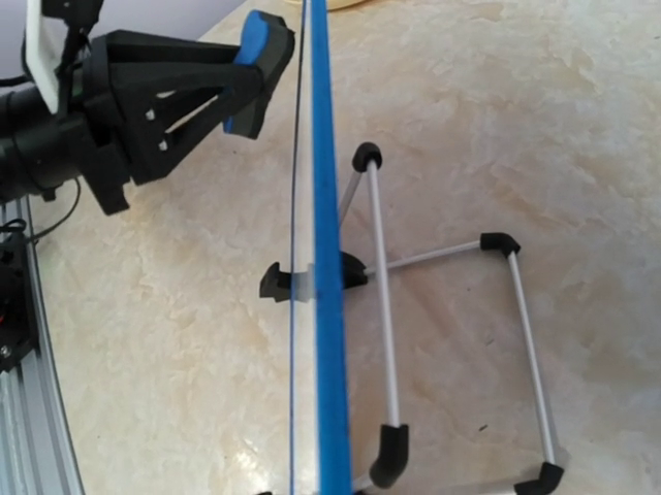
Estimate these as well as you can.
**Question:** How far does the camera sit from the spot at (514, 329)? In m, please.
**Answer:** The depth is 0.287 m.

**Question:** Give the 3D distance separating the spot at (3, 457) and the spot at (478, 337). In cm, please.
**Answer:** 42.5 cm or so.

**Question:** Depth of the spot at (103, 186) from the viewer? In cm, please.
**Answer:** I'd say 25.3 cm.

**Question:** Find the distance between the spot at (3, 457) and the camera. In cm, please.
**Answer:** Roughly 41.7 cm.

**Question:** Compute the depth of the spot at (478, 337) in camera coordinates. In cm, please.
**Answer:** Its depth is about 29.4 cm.

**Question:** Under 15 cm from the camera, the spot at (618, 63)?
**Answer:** No

